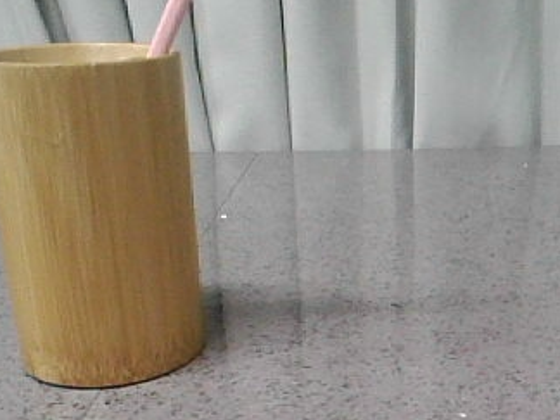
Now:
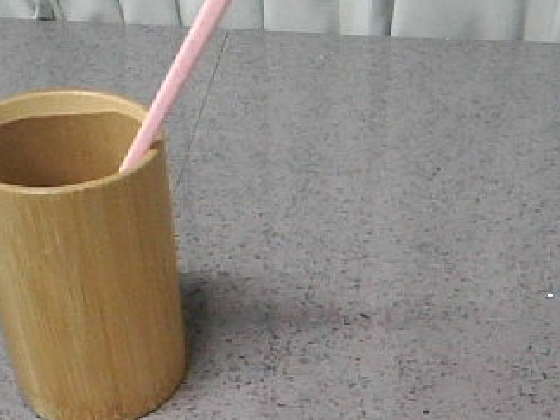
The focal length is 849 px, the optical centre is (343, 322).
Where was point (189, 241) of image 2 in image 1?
[212, 267]
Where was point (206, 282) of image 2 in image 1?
[228, 290]
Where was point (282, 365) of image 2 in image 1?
[308, 340]
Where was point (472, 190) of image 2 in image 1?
[503, 227]
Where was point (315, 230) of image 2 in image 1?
[342, 256]
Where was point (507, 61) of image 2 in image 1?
[527, 156]
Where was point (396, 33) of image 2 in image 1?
[418, 146]
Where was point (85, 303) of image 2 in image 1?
[94, 211]
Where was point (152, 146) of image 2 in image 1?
[169, 55]
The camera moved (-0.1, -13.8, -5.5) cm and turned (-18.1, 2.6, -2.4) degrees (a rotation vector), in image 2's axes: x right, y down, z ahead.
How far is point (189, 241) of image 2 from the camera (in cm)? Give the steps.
Same point in image 1: (212, 267)
Lens distortion: small
With the camera's turn undone = (212, 267) rotated by (18.1, -2.6, 2.4) degrees = (169, -26)
Parallax in y = -26 − 241 = -267 px
Pixels from centre = -26 − 322 = -348 px
Depth = (focal length × move down − pixels from centre × move ahead) ÷ parallax = (849 × (-13.8) − (-348) × (-5.5)) ÷ (-267) = (-11716.2 − 1914) ÷ (-267) = -13630.2 ÷ (-267) = 51.0 cm
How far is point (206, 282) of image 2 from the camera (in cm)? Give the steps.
Same point in image 1: (228, 290)
Lens distortion: small
With the camera's turn undone = (228, 290) rotated by (18.1, -2.6, 2.4) degrees = (187, 1)
Parallax in y = 1 − 282 = -281 px
Pixels from centre = 1 − 322 = -321 px
Depth = (focal length × move down − pixels from centre × move ahead) ÷ parallax = (849 × (-13.8) − (-321) × (-5.5)) ÷ (-281) = (-11716.2 − 1765.5) ÷ (-281) = -13481.7 ÷ (-281) = 48.0 cm
